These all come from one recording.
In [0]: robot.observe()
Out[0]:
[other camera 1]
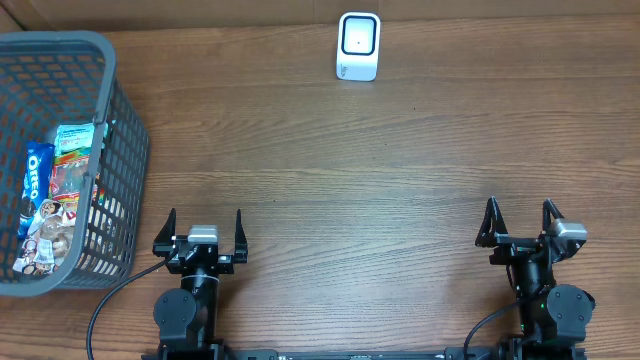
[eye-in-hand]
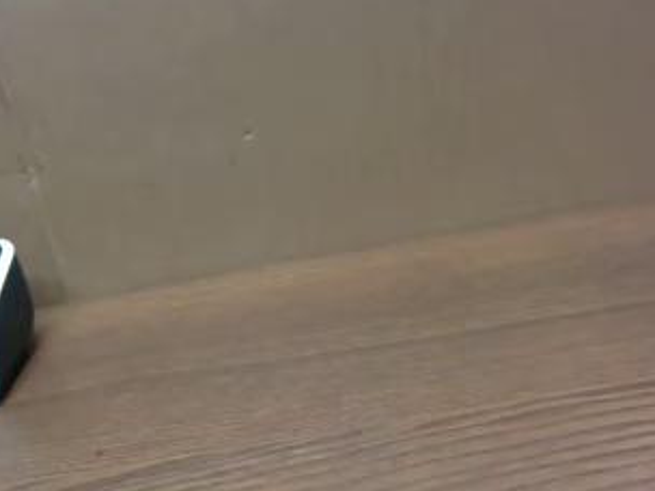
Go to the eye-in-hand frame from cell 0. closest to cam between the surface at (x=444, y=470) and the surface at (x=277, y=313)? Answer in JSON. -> {"value": "surface at (x=444, y=470)"}
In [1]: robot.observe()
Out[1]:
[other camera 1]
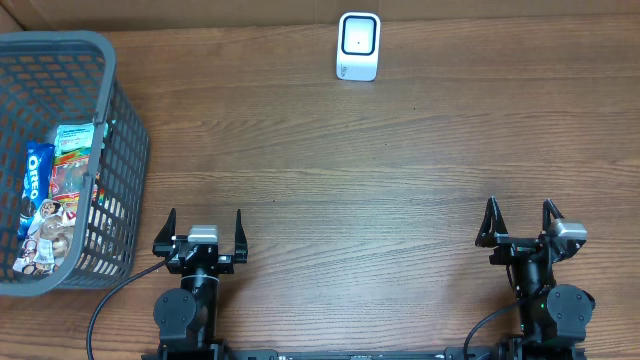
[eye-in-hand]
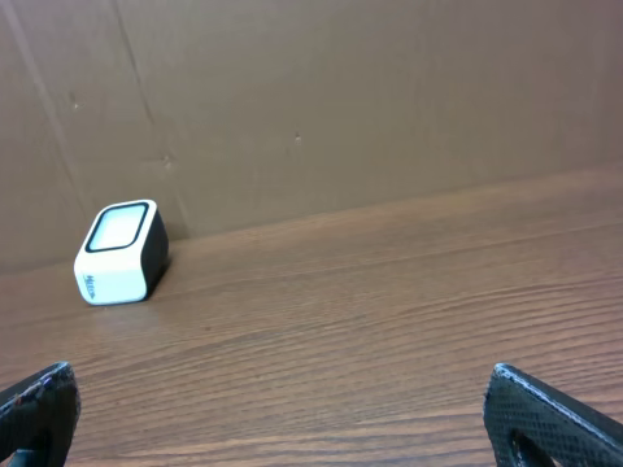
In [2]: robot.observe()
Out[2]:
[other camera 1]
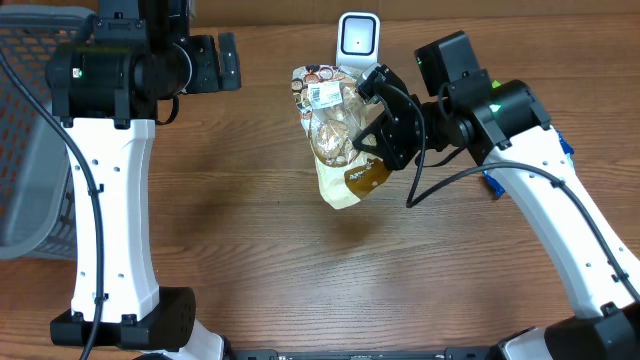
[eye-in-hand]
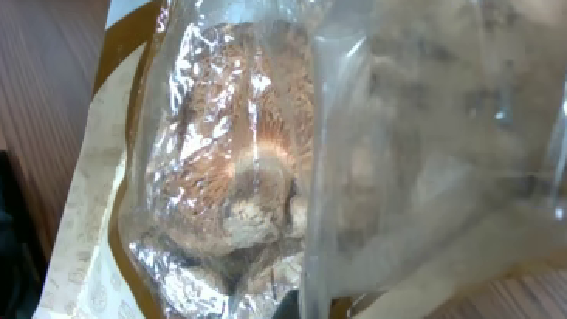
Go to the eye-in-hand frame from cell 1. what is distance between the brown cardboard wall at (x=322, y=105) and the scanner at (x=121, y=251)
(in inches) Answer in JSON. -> {"value_in": 12.7}
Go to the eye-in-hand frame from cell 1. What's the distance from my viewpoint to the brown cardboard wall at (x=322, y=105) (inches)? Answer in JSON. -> {"value_in": 22.6}
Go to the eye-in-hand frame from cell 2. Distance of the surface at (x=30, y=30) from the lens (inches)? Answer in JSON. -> {"value_in": 24.1}
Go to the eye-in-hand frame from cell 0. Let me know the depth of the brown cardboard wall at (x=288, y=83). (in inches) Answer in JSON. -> {"value_in": 23.0}
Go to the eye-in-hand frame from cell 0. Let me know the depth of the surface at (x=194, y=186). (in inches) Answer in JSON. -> {"value_in": 23.9}
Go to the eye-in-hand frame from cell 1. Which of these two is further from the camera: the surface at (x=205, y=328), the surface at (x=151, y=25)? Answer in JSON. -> {"value": "surface at (x=151, y=25)"}
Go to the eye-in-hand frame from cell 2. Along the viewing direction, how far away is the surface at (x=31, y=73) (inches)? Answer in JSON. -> {"value_in": 23.3}
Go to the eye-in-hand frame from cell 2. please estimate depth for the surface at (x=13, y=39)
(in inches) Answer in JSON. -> {"value_in": 24.6}
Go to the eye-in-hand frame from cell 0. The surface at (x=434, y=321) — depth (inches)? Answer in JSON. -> {"value_in": 20.0}
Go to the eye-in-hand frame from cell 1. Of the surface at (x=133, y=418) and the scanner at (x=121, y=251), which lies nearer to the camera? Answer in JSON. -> {"value": "surface at (x=133, y=418)"}
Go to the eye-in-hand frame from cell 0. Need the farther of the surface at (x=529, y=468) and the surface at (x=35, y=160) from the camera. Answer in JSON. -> {"value": "surface at (x=35, y=160)"}
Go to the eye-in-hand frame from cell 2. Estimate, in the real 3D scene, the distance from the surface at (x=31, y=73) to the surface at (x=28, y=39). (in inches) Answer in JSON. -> {"value_in": 1.9}
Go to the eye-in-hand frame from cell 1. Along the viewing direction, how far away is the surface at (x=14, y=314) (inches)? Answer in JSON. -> {"value_in": 20.7}
